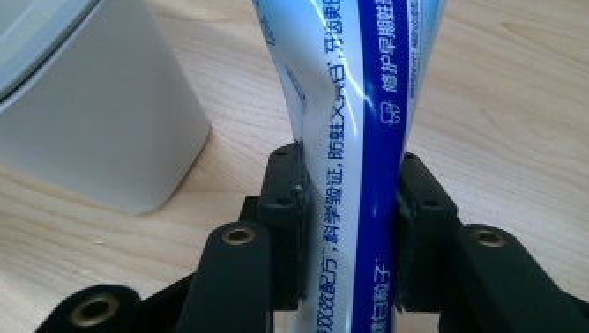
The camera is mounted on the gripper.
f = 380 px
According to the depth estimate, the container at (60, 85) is 0.108 m from the camera.
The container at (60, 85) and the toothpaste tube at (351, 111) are 0.084 m apart.
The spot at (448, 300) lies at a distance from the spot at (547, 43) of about 0.214 m.
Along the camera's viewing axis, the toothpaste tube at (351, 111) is 0.073 m out.
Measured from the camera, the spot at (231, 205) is 0.200 m away.
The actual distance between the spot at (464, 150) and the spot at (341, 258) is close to 0.150 m.
